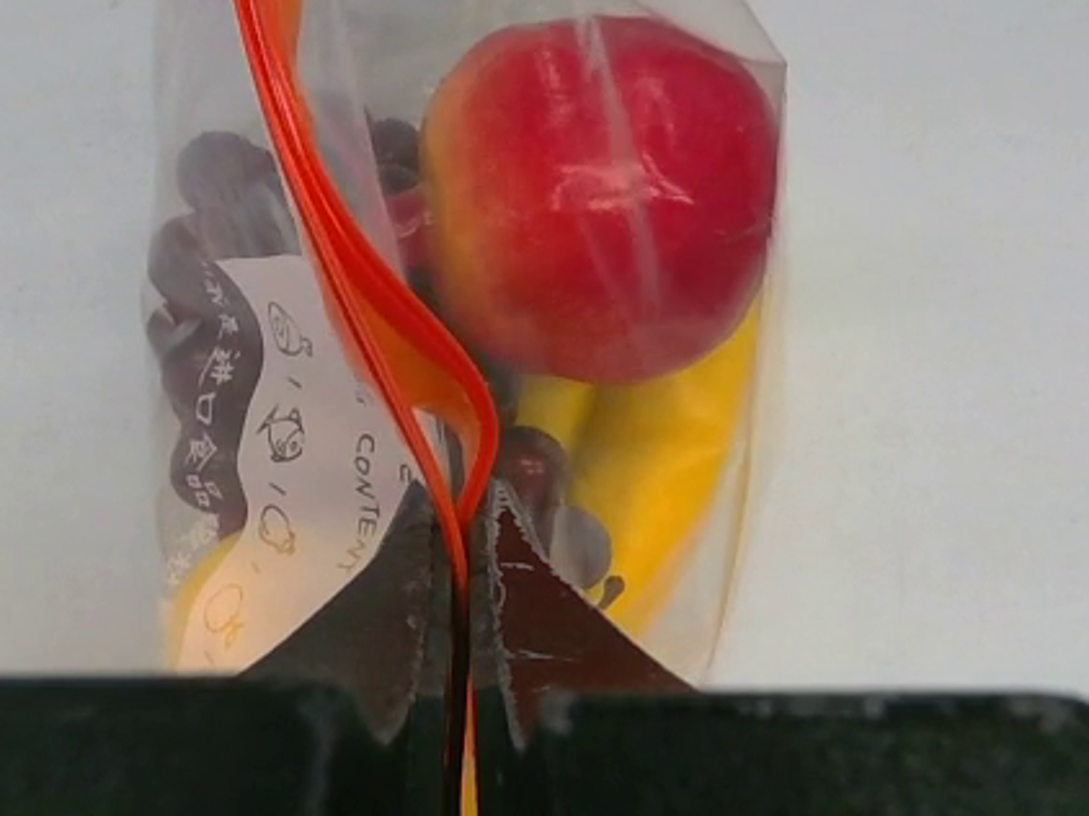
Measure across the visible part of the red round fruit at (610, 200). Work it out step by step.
Real span ≈ 6.5 cm
Opposite edges: (427, 200), (775, 200)
Span in pixels = 775 - 427 = 348 px
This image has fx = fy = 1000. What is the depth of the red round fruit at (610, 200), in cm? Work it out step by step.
Distance = focal length · real span / span in pixels = 1000 · 6.5 / 348 = 18.7 cm
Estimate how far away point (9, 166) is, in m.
0.326
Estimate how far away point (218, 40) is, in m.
0.313
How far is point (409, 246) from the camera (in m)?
0.197
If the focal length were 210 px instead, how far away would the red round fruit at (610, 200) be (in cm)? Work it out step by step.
Distance = focal length · real span / span in pixels = 210 · 6.5 / 348 = 3.9 cm
